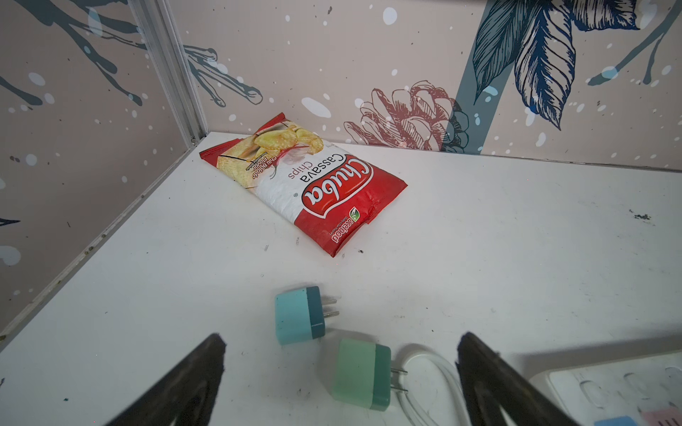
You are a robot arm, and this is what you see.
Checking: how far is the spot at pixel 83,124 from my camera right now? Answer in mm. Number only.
335

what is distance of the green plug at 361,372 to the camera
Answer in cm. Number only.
19.4

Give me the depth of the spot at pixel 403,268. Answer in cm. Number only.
29.5

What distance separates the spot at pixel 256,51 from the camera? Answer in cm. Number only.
45.0

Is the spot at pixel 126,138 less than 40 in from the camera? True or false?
true

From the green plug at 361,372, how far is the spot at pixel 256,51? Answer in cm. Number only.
50.5

